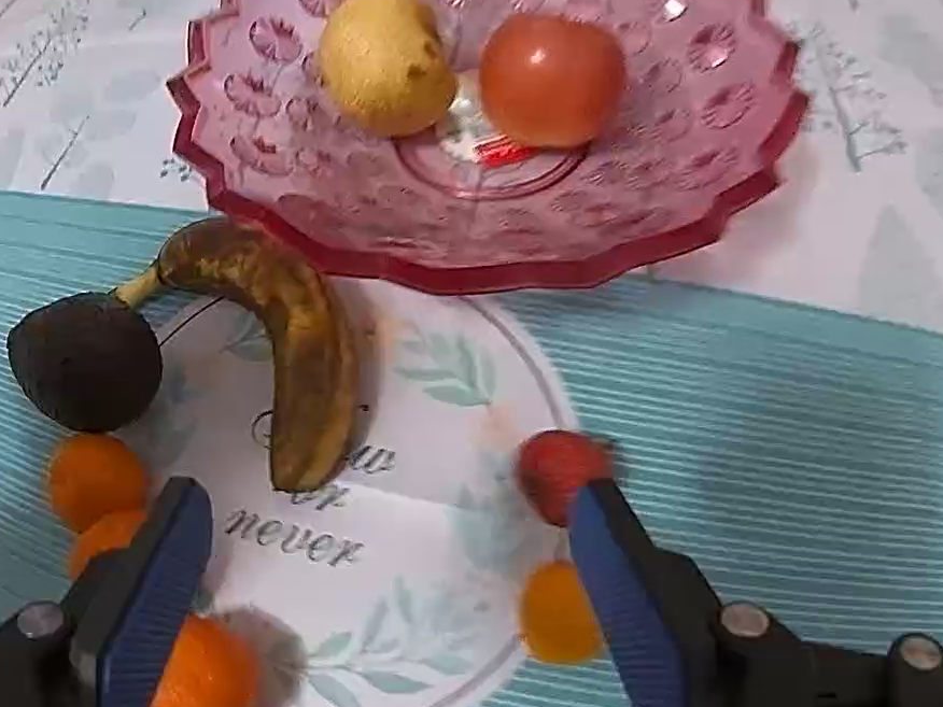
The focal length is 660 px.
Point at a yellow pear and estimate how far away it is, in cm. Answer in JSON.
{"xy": [384, 65], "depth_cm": 26.5}
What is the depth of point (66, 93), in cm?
39.5
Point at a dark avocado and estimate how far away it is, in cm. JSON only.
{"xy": [84, 362], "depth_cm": 22.9}
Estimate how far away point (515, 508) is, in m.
0.224
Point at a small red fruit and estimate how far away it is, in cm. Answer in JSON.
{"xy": [559, 461], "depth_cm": 20.2}
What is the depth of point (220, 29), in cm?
28.8
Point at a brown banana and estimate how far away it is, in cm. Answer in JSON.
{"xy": [306, 365], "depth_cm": 23.4}
